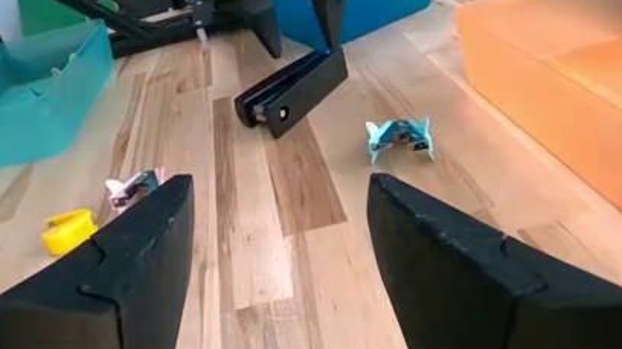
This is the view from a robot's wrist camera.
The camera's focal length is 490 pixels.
**Question:** left or right of the gripper, the orange bin @ [589, 46]?
**Answer:** right

**Question:** How far ahead of the fingertips, in the direction they point, is the orange bin @ [589, 46], in cm? No need to be exact.
**Answer:** roughly 33 cm

